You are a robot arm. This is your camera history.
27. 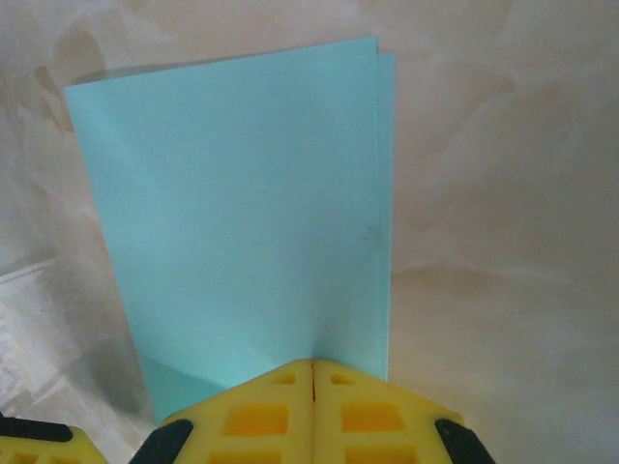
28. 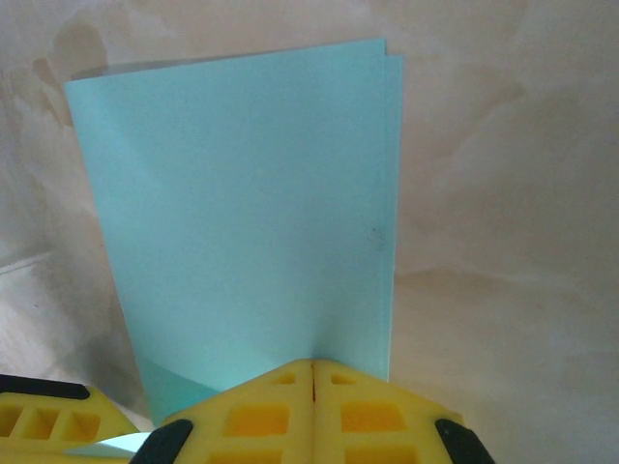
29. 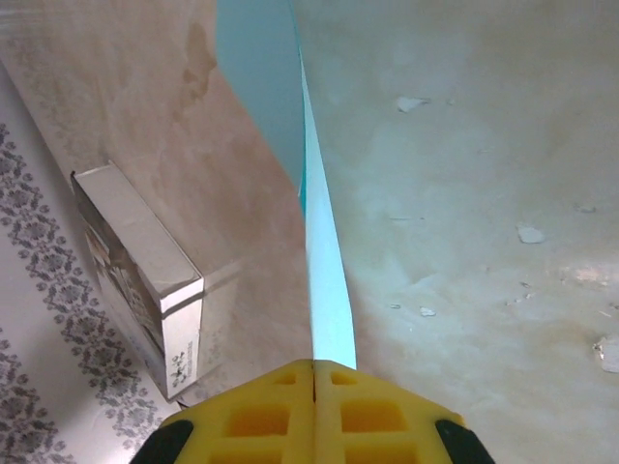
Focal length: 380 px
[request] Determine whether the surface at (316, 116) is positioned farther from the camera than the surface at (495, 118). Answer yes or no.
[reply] yes
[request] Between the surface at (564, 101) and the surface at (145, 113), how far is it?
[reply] 264 millimetres
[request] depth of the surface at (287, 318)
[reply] 243 millimetres
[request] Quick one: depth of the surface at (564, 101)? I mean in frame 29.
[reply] 92 millimetres
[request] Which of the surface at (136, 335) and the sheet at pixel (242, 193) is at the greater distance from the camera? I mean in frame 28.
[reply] the surface at (136, 335)
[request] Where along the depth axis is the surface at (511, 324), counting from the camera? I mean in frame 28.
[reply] 64 millimetres
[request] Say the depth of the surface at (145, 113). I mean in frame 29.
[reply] 275 millimetres
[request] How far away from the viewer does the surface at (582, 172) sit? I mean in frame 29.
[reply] 95 millimetres
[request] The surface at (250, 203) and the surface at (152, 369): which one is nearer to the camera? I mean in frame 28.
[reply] the surface at (250, 203)
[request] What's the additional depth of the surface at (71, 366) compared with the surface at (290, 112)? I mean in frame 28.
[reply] 114 millimetres
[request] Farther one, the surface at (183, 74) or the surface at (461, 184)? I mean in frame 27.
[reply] the surface at (183, 74)
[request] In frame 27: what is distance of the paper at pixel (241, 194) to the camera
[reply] 88 millimetres
